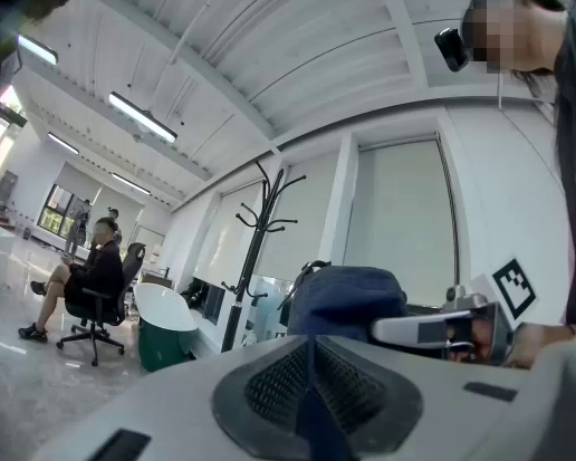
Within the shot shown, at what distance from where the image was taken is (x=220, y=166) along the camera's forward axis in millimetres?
3051

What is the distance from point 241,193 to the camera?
108.01 inches

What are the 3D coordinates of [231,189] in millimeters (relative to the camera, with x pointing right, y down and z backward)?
(-1040, -766, -3078)

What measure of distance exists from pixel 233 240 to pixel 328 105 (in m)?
1.961

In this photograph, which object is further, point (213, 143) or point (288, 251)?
point (213, 143)

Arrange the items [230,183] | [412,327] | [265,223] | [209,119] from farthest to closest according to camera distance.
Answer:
[230,183], [209,119], [265,223], [412,327]

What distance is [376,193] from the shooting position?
1.235 m

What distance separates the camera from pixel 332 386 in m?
0.072

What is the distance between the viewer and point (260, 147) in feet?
7.236

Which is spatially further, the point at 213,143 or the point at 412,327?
the point at 213,143

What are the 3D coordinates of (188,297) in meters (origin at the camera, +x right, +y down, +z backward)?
(-1.606, 1.012, -2.387)

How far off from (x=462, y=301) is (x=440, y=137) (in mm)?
1663

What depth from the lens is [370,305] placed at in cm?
14.3

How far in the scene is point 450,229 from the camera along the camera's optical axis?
0.777 meters

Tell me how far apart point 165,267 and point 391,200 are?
4.155 m

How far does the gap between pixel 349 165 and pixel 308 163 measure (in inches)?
25.46

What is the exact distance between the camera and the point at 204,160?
9.727 feet

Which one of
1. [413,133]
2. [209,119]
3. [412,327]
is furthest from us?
[209,119]

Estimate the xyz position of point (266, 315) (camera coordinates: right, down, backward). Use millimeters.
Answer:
(-265, 951, -1765)

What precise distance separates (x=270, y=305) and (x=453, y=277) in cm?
171.9

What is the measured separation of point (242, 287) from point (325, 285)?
671 millimetres

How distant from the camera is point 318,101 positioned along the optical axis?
1.532m

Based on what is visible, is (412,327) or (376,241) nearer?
(412,327)
